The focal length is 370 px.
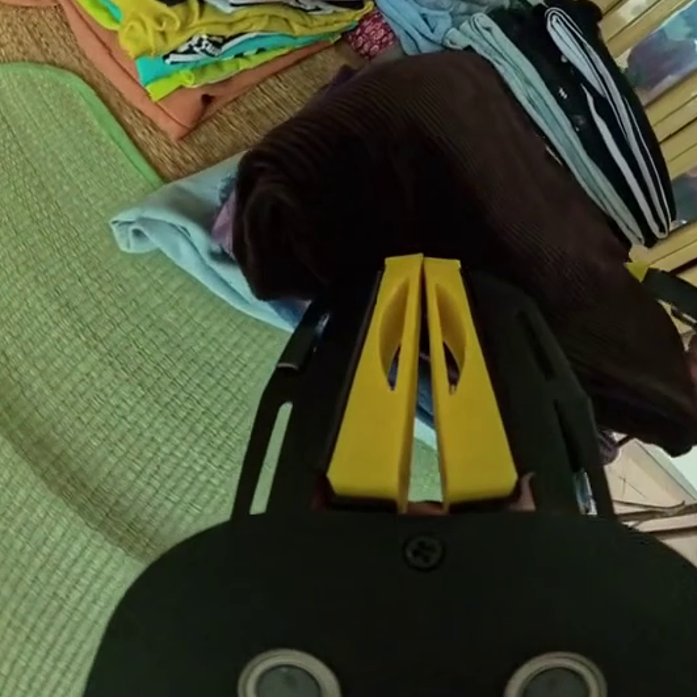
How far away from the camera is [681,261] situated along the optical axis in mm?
1067

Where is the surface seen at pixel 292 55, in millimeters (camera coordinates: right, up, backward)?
(-108, 433, -450)

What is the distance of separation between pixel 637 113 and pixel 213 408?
2.492 ft

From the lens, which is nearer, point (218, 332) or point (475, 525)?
point (475, 525)

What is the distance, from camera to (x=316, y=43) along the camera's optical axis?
1.553 ft

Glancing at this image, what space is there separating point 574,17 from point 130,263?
72.6cm

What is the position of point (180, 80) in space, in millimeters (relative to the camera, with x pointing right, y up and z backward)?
(-199, 273, -315)

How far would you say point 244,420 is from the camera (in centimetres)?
35.0

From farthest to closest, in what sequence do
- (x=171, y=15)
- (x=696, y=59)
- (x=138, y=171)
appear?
(x=696, y=59), (x=138, y=171), (x=171, y=15)

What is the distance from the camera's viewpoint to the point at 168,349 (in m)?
0.333

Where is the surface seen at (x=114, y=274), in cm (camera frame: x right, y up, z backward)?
(-22.9, 6.0, -32.2)

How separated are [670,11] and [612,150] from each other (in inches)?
33.10

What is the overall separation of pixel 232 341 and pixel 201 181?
15.9 centimetres

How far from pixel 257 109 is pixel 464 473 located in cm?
54.2

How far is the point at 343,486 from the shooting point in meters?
0.070

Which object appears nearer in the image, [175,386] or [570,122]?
[175,386]

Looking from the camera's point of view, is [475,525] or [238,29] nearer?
[475,525]

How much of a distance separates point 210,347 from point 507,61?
61.4 centimetres

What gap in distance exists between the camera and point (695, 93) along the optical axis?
0.648 m

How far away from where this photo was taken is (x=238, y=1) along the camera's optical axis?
0.256 m

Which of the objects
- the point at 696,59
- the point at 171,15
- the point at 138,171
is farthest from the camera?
the point at 696,59

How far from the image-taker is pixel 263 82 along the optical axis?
17.94 inches

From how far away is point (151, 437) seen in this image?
30.8 cm
